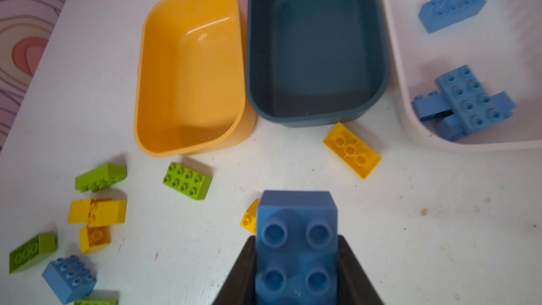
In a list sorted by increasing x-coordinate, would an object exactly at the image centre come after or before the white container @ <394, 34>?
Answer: before
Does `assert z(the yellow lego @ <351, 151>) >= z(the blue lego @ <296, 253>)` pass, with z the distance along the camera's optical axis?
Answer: yes
